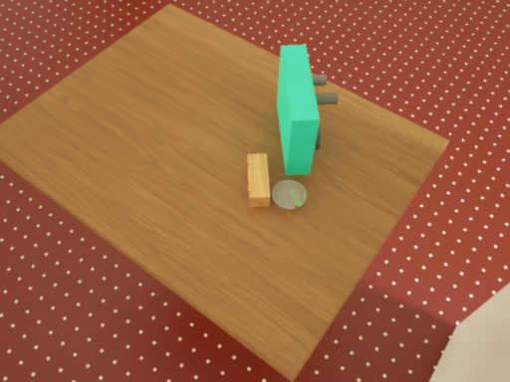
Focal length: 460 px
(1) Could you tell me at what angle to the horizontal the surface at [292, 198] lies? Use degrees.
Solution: 1 degree
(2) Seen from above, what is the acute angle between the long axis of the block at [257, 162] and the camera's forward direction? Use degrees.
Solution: 3 degrees
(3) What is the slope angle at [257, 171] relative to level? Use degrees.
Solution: 0 degrees
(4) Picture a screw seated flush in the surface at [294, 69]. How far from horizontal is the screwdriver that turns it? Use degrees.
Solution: 90 degrees
